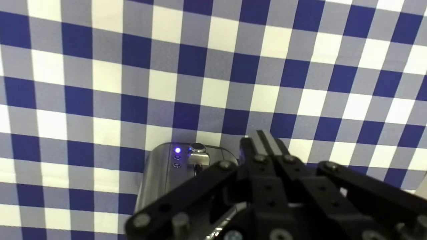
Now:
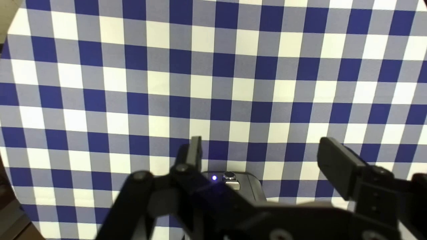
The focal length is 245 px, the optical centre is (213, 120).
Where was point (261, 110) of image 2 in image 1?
[245, 67]
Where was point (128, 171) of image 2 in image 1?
[65, 137]
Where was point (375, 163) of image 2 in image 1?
[376, 146]
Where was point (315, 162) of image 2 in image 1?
[306, 140]
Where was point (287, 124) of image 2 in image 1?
[276, 88]
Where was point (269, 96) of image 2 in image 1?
[255, 48]
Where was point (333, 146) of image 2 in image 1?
on the gripper
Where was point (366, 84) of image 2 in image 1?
[376, 44]
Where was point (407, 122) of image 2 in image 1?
[417, 98]
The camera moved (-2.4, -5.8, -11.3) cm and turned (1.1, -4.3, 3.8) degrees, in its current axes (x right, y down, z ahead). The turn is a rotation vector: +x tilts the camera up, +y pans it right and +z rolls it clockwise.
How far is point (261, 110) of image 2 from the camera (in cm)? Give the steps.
In image 1: (245, 67)
Lens distortion: small
Corrected for the turn = (245, 67) rotated by (-1.1, 4.3, -3.8) degrees = (260, 69)
Disparity in y = 69 - 110 = -41 px
Pixels from centre = 69 - 120 = -51 px
Depth = (focal length * move down - pixels from centre * move ahead) / disparity = (245 * (-5.8) - (-51) * (-11.3)) / (-41) = (-1421 - 576.3) / (-41) = -1997.3 / (-41) = 48.7 cm
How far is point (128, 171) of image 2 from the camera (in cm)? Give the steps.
In image 1: (65, 137)
Lens distortion: small
Corrected for the turn = (65, 137) rotated by (-1.1, 4.3, -3.8) degrees = (90, 150)
Disparity in x = 90 - 128 = -38 px
Pixels from centre = 90 - 213 = -123 px
Depth = (focal length * move right - pixels from centre * move ahead) / disparity = (245 * (-2.4) - (-123) * (-11.3)) / (-38) = (-588 - 1389.9) / (-38) = -1977.9 / (-38) = 52.1 cm
